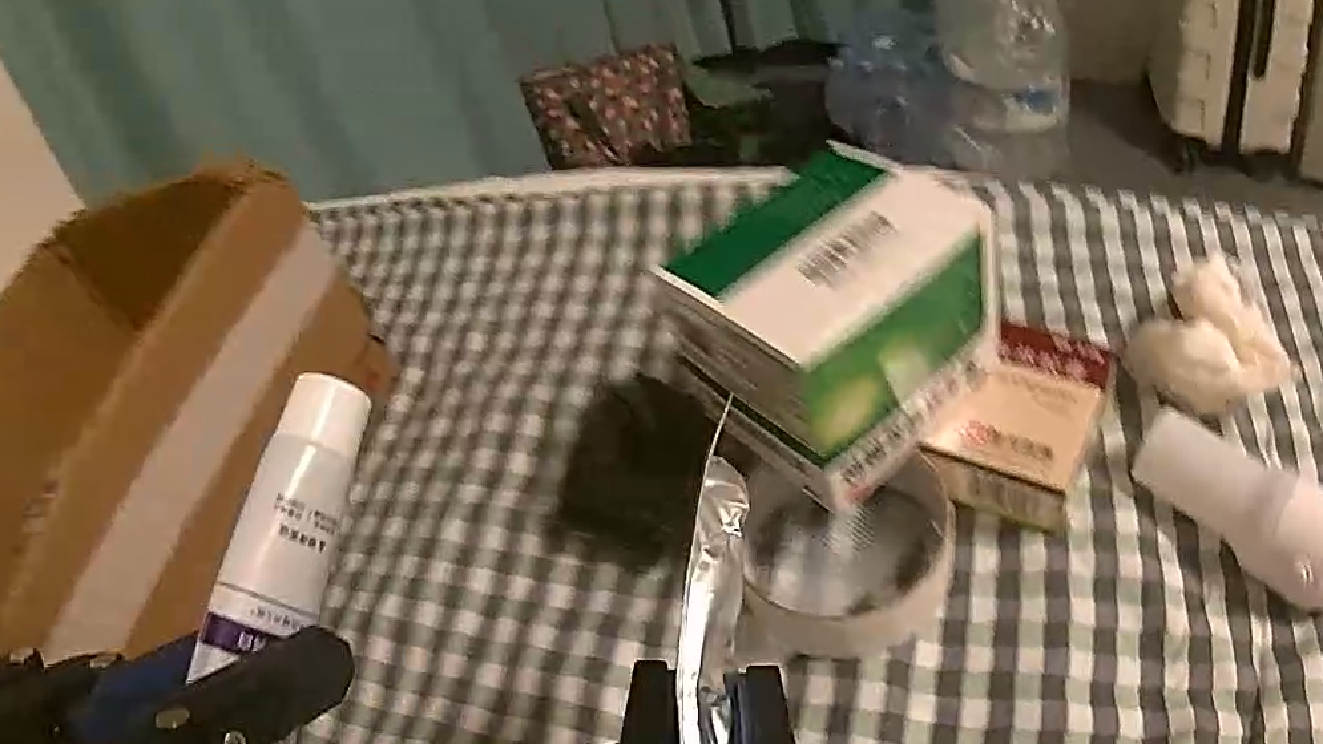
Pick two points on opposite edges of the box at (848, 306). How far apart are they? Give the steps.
True size: about 9.5 cm
Opposite edges: (758, 202), (941, 413)
Apparent size = sqrt((941 - 758)^2 + (413 - 202)^2) = 279 px
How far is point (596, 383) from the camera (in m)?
0.381
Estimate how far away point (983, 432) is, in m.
0.282
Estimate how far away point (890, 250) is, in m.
0.238
